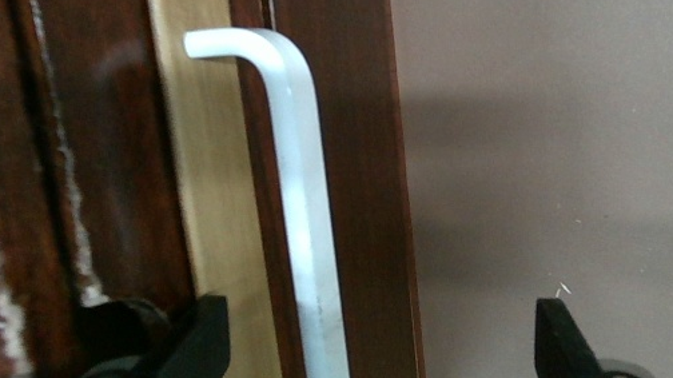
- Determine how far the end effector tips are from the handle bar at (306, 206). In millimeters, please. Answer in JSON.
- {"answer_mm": 53}
